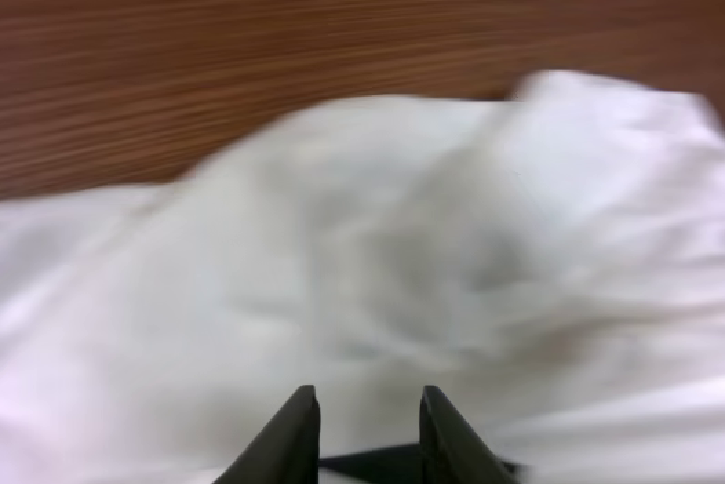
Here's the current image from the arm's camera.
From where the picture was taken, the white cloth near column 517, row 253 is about 18cm away.
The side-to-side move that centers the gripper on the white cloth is 6cm to the right.
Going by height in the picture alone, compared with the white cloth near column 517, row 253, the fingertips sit lower.
